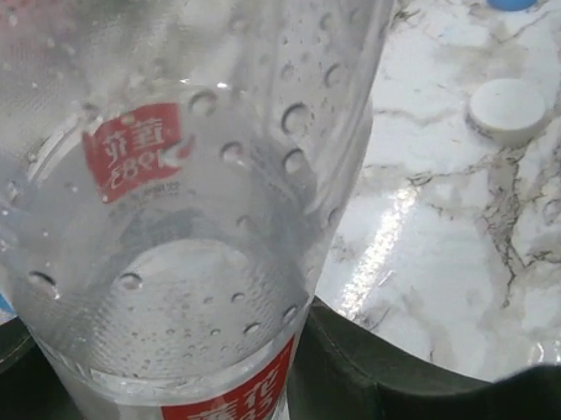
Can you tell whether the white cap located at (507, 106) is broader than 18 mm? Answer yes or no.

yes

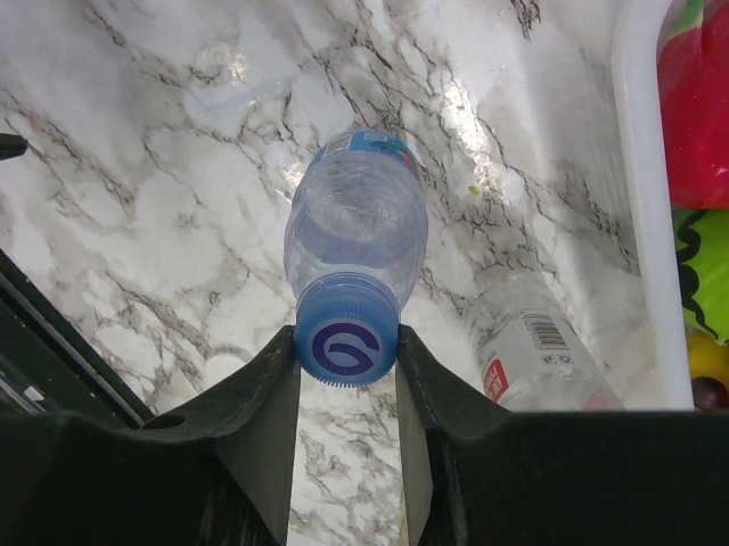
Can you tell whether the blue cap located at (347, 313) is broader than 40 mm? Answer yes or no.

no

